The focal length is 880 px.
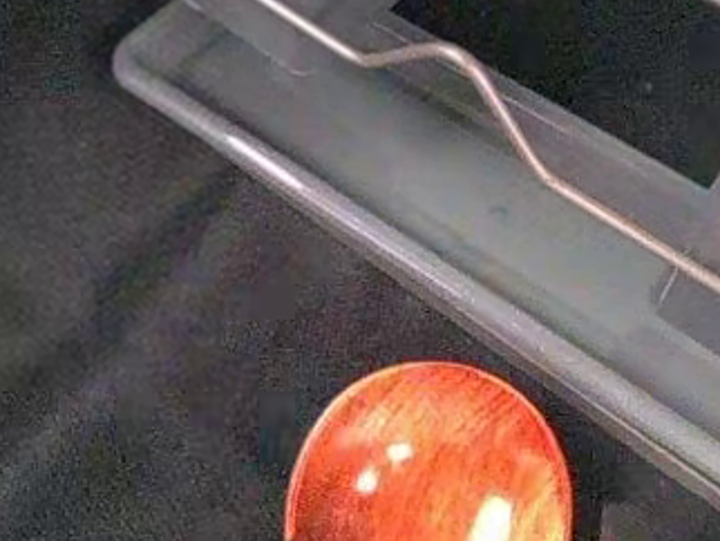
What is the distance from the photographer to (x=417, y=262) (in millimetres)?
221

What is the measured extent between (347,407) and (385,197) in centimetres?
6.9

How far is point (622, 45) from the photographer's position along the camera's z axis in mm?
281

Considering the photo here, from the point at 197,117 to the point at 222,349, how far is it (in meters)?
0.064

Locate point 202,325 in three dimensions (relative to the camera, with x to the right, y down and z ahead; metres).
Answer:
(-0.042, 0.014, 0.236)

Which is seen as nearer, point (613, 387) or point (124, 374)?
point (613, 387)

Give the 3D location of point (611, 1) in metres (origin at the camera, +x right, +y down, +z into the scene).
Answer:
(0.084, -0.090, 0.287)

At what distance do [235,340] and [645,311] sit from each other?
10.6 cm

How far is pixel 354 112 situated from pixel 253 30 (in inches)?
1.95

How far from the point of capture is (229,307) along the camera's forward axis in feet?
0.779

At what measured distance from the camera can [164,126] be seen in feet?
0.855

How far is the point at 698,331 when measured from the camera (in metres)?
0.181

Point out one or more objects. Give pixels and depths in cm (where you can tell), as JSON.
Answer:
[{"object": "spoon bowl", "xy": [428, 515], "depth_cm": 19.6}, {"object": "wire rail", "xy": [519, 141]}]

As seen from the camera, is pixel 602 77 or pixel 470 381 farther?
pixel 602 77

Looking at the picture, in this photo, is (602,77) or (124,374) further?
(602,77)

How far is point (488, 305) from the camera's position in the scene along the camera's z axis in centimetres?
21.6

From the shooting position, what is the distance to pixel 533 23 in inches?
11.19

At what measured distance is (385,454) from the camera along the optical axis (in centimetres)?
19.8
